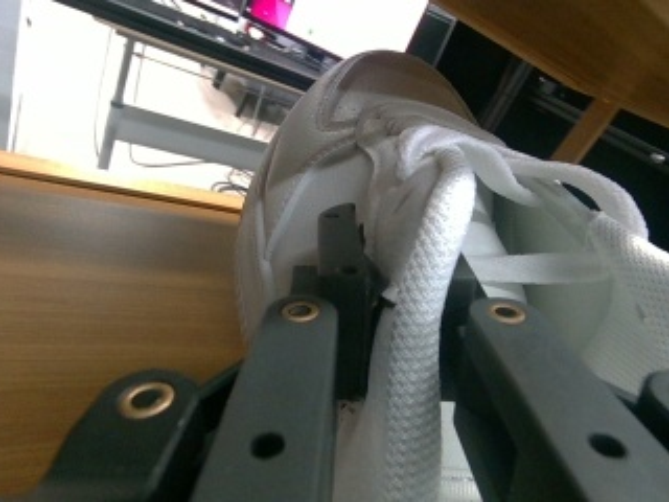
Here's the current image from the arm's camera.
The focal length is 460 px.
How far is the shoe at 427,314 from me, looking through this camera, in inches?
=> The camera is 3.2in from the shoe at 427,314.
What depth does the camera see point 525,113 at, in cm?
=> Roughly 133.0cm from the viewpoint.
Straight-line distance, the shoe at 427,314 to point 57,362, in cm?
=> ~14.9cm
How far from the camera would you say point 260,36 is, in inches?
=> About 61.5in from the camera.
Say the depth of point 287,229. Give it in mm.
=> I'd estimate 149mm.
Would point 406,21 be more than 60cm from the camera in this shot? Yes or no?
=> Yes
